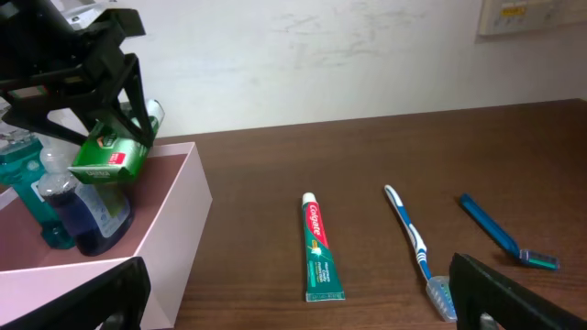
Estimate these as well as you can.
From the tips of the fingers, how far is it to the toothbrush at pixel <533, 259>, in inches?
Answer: My estimate: 11.5 inches.
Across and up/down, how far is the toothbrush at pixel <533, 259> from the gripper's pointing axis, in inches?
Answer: Go 8.8 inches right and 4.9 inches down.
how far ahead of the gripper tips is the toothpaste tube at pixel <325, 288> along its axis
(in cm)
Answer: Close to 12.8 centimeters.
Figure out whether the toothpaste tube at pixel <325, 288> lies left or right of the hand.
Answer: My answer: right.
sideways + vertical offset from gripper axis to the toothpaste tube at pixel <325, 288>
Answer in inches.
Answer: Go 1.2 inches right and 5.7 inches down.
